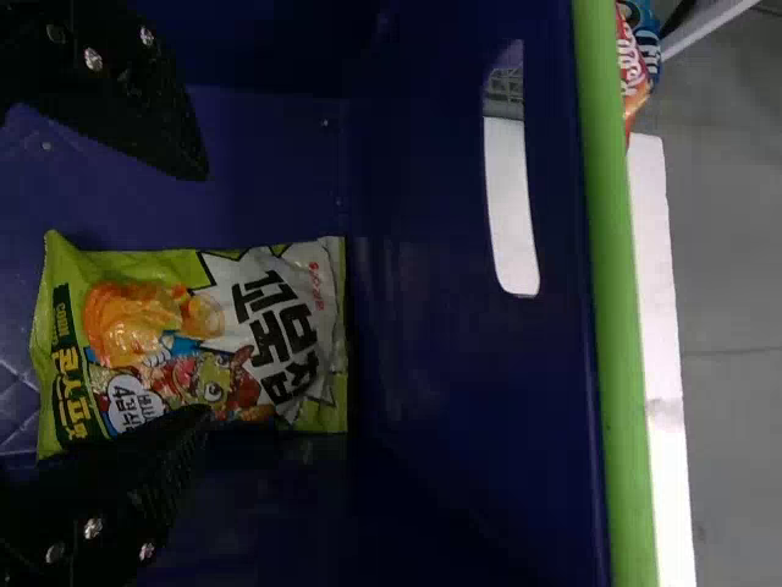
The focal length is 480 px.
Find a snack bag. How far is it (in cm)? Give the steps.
Location: (202, 344)
Opposite edges: (31, 345), (343, 340)
Size in the image = √((343 - 31)² + (345 - 340)²) = 312 px
True size ≈ 23.3 cm
Distance from the camera = focal length × true size / size in the image = 480 × 23.3 / 312 = 35.8 cm
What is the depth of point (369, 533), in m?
0.24
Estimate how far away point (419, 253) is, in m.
0.30
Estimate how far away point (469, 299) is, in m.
0.24
